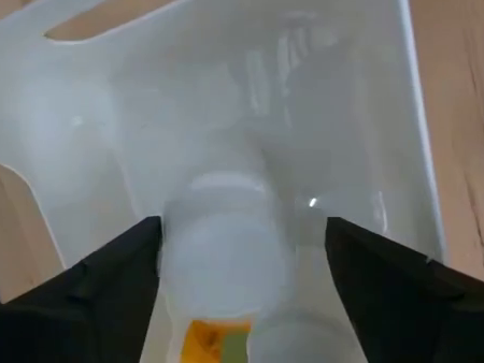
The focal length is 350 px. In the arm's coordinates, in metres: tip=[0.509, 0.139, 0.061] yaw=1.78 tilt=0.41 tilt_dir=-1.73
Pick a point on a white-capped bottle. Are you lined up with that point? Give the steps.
White-capped bottle: pixel (226, 249)
Going straight down, the gripper lands at: (249, 229)
Gap right in the picture ≈ -0.004 m
Gap up in the picture ≈ -0.002 m
Picture right, in the arm's axes = (cos(yaw), sin(yaw)) = (cos(1.78), sin(1.78)) = (-0.208, 0.978)
Picture up, in the arm's axes = (-sin(yaw), cos(yaw)) = (-0.978, -0.208)
Move = gap right · picture right + gap up · picture up = -0.004 · (-0.208, 0.978) + (-0.002) · (-0.978, -0.208) = (0.003, -0.003) m
Target = tip + move = (0.509, 0.139) + (0.003, -0.003) = (0.512, 0.136) m
Length of the move = √(0.003² + (-0.003)²) = 0.004 m
Lined up (within 0.02 m)? 0.004 < 0.02, so yes
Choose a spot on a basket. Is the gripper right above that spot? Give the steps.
Basket: pixel (59, 104)
Going straight down, the gripper lands at: (249, 229)
Gap right in the picture ≈ -0.127 m
Gap up in the picture ≈ 0.036 m
Picture right, in the arm's axes = (cos(yaw), sin(yaw)) = (cos(1.78), sin(1.78)) = (-0.208, 0.978)
Picture up, in the arm's axes = (-sin(yaw), cos(yaw)) = (-0.978, -0.208)
Move = gap right · picture right + gap up · picture up = -0.127 · (-0.208, 0.978) + 0.036 · (-0.978, -0.208) = (-0.009, -0.132) m
Target = tip + move = (0.509, 0.139) + (-0.009, -0.132) = (0.500, 0.007) m
Length of the move = √((-0.009)² + (-0.132)²) = 0.132 m
Lined up (within 0.02 m)? 0.132 ≥ 0.02, so no
